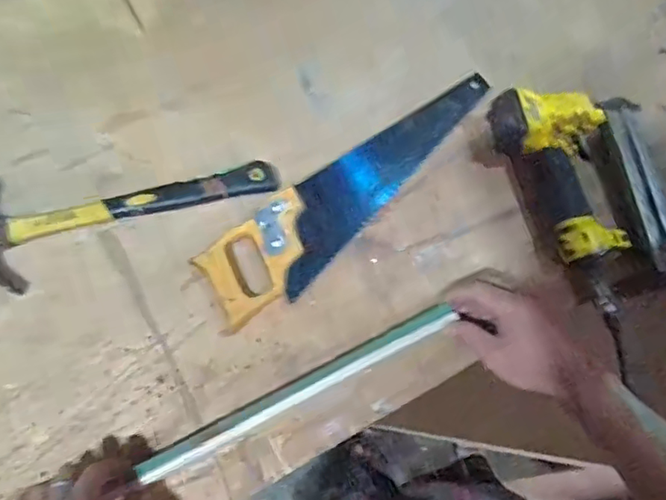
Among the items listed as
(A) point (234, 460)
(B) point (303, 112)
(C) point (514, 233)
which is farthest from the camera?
(B) point (303, 112)

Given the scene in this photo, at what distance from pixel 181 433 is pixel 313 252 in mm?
226

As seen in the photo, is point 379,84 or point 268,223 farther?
point 379,84

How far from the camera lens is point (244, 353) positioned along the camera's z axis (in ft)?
1.86

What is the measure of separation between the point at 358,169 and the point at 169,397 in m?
0.32

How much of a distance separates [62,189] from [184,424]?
11.56 inches

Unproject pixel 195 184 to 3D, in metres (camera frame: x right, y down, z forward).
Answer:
(-0.152, -0.072, 0.599)

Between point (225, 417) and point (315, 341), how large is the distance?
4.63 inches

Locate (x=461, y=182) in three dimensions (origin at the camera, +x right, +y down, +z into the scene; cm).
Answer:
(14.9, -7.7, 62.4)

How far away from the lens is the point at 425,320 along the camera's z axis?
56.0 centimetres

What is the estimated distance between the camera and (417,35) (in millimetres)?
675

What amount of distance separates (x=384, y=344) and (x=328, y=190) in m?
0.18

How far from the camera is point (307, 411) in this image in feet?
1.81

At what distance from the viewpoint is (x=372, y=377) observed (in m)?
0.55

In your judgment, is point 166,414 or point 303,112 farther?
point 303,112

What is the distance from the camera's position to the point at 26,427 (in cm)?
54.3

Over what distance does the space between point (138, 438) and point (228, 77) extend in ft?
1.40

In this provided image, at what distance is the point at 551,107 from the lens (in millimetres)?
605

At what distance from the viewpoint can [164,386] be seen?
55.5 cm

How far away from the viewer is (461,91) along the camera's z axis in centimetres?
65.2

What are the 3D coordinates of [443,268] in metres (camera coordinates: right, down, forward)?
(0.121, 0.020, 0.591)

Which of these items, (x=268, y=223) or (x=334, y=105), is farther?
(x=334, y=105)

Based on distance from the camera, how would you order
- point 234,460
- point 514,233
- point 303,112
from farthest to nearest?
1. point 303,112
2. point 514,233
3. point 234,460
